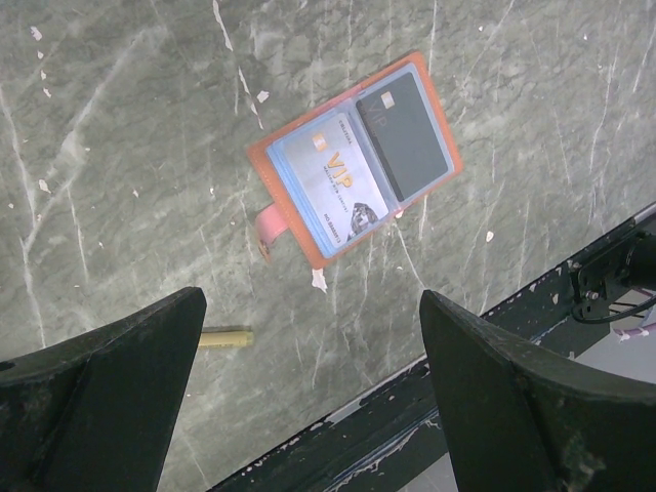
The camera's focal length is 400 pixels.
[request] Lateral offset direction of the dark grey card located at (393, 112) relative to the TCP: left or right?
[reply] right
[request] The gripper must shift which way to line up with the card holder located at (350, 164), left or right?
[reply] right
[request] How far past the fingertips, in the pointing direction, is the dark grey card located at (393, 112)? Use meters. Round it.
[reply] 0.20 meters
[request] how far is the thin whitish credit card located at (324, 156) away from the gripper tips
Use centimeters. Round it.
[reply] 16 centimeters
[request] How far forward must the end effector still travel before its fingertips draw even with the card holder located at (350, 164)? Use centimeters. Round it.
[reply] 16 centimeters
